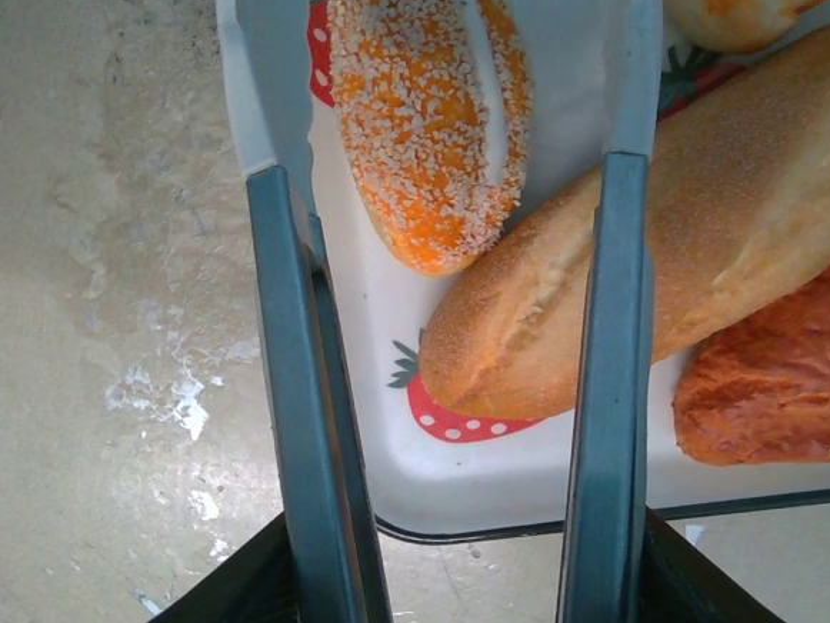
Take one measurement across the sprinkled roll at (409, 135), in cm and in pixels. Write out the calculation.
Real size ≈ 5.6 cm
Endpoints: (340, 135), (527, 135)
Size in the image = 527 − 340 = 187 px
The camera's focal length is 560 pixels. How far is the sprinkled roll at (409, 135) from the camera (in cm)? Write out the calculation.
Distance = focal length × real size ÷ size in the image = 560 × 5.6 ÷ 187 = 16.8 cm
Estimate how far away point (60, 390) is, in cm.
22.8
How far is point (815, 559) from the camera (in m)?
0.26
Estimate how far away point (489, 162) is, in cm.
16.5
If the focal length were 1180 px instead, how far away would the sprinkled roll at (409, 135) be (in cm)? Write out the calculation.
Distance = focal length × real size ÷ size in the image = 1180 × 5.6 ÷ 187 = 35.3 cm
